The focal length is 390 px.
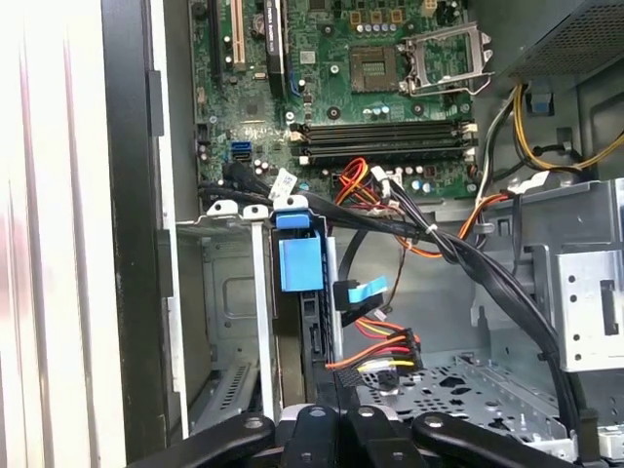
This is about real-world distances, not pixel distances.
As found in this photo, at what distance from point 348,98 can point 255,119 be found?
0.084m

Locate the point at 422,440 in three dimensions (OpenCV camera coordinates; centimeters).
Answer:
(3.1, 5.5, 10.4)

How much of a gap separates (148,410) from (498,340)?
283 millimetres

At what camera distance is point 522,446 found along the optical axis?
97 mm

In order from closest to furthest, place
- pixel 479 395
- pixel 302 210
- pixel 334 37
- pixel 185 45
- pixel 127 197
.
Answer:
1. pixel 127 197
2. pixel 302 210
3. pixel 479 395
4. pixel 185 45
5. pixel 334 37

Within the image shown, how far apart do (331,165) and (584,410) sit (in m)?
0.237

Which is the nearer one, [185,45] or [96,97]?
[185,45]

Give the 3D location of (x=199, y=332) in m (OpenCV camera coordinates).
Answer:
(-0.087, 0.075, 0.304)

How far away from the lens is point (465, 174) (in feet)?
1.128

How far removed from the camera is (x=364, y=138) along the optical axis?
33.1 centimetres

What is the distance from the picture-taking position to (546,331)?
0.743 feet

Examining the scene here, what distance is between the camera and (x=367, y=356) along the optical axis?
8.18 inches

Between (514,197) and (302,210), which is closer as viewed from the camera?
(302,210)

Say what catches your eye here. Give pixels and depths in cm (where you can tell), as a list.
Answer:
- grey slot wall (229, 331): 34.3 cm
- flat blue cable (363, 290)

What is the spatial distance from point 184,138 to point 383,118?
0.557ft

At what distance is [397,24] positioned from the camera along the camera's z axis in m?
0.344

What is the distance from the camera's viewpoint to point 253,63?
337 millimetres

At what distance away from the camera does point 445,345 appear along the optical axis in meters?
0.356
